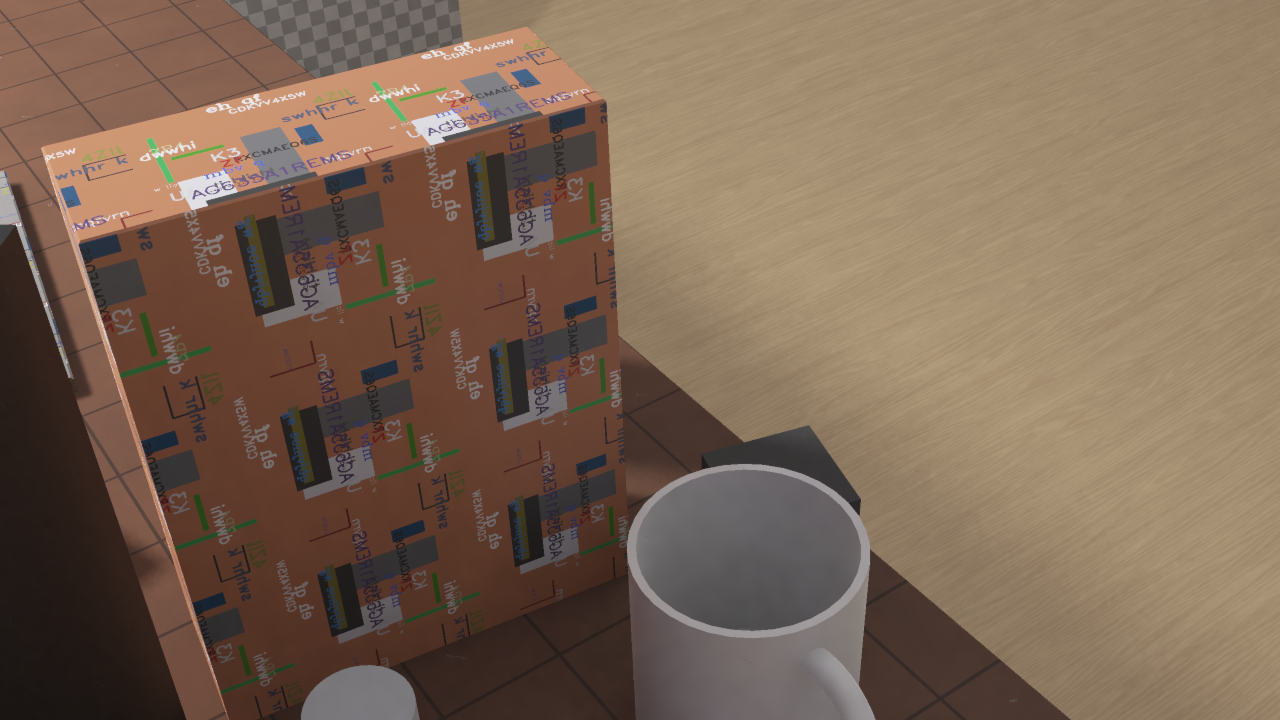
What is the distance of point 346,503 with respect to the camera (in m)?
0.51

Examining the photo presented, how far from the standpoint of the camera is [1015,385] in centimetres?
188.5

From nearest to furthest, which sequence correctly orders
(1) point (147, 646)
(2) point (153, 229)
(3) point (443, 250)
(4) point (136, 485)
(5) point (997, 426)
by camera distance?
(2) point (153, 229) → (3) point (443, 250) → (1) point (147, 646) → (4) point (136, 485) → (5) point (997, 426)

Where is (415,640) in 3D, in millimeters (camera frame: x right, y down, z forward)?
(-85, 107, 565)

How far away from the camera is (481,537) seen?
552 mm

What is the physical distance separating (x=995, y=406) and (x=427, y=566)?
140.7cm

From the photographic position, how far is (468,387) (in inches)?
20.03

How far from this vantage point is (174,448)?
0.47m

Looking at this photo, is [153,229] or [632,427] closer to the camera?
[153,229]

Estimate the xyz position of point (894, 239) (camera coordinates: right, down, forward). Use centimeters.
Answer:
(36.8, -17.4, 215.4)

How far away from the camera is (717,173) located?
2.31m

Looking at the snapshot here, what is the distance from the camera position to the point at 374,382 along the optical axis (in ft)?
1.60

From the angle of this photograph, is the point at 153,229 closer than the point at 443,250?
Yes

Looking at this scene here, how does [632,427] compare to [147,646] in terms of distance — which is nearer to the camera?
[147,646]

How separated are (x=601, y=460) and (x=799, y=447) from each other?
84mm

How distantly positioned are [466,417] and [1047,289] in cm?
165.4

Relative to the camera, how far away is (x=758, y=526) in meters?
0.54

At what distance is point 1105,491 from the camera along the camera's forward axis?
1.73 m

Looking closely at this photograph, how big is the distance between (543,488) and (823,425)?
4.299ft

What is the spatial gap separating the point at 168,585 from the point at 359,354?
0.612 ft

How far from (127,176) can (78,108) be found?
1.767 feet

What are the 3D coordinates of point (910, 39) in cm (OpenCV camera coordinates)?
(48.2, -57.2, 265.5)

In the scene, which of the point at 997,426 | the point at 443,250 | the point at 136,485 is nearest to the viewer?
the point at 443,250
